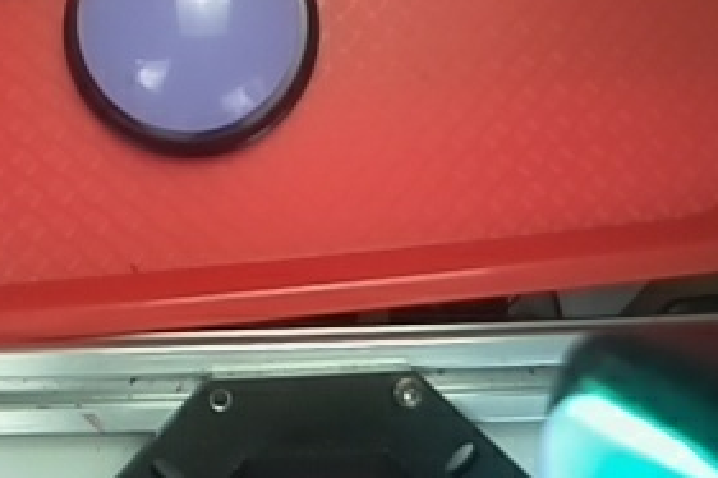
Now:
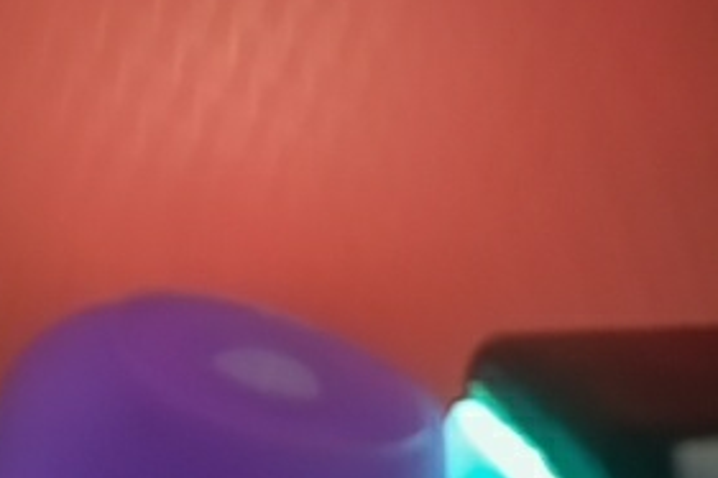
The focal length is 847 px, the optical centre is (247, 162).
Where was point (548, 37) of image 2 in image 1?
out of view
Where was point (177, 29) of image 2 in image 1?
out of view
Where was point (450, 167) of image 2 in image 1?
out of view
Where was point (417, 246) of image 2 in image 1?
out of view
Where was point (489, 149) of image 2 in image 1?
out of view
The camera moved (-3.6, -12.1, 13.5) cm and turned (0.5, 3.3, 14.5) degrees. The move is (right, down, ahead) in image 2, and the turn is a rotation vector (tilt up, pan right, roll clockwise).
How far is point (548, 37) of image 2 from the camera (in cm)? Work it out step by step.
Same point in image 1: out of view, so can't triangulate
Depth ~ 17.3 cm
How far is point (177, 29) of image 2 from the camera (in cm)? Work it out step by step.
Same point in image 1: out of view, so can't triangulate
Depth ~ 16.8 cm
